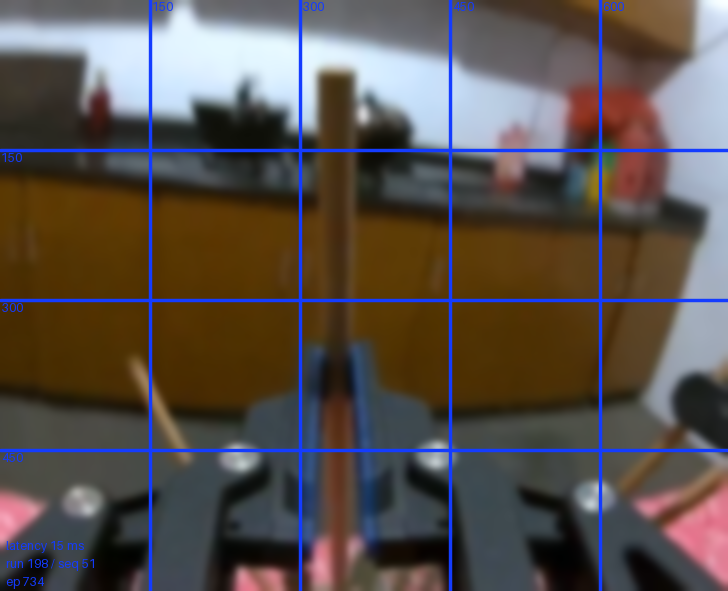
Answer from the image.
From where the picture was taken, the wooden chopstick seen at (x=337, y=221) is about 97 millimetres away.
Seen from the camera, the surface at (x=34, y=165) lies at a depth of 1098 millimetres.
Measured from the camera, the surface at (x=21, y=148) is 1204 millimetres away.
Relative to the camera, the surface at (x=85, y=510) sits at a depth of 65 millimetres.
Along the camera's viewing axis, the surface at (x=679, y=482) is 1470 millimetres out.
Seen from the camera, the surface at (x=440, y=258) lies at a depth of 1475 millimetres.
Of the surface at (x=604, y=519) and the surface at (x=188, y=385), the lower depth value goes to the surface at (x=604, y=519).
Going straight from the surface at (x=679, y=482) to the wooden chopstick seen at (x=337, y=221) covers 1908 millimetres.
